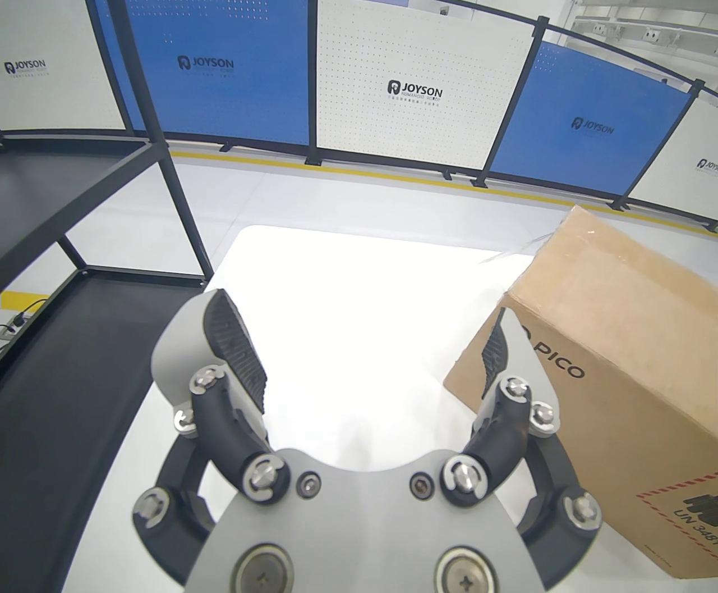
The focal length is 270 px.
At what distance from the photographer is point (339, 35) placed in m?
1.69

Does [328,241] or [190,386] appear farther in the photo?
[328,241]

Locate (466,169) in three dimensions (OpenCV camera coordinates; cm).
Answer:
(88.4, -112.8, 235.6)

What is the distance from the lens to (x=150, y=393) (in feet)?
0.91

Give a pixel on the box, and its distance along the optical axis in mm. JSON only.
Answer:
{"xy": [617, 337], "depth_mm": 189}

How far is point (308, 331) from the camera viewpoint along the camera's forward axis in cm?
36.2

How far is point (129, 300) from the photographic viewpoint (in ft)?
2.11

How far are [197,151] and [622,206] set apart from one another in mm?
4003

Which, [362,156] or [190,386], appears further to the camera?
[362,156]

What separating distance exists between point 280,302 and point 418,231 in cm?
154.4

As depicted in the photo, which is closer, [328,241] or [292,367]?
[292,367]

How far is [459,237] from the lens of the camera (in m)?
1.81

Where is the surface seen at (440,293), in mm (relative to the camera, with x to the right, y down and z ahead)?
(123, -6, 445)

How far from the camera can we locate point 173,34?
163.6 centimetres

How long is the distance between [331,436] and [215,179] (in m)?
2.19

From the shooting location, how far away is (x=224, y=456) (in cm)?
6.5

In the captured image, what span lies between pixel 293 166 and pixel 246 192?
1.792 feet

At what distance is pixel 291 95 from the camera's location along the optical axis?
6.390ft
